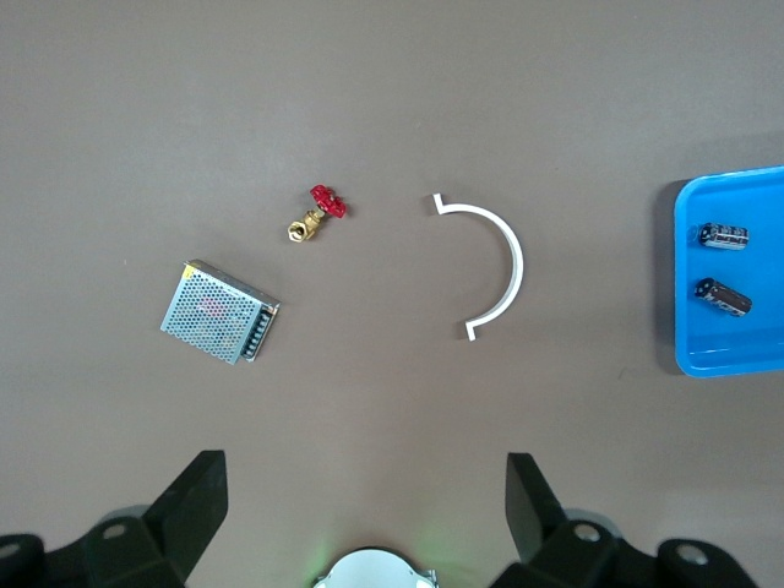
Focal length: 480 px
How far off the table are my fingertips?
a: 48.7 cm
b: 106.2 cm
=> a: 48.7 cm
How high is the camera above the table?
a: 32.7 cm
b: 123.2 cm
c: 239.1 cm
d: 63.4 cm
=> d: 63.4 cm
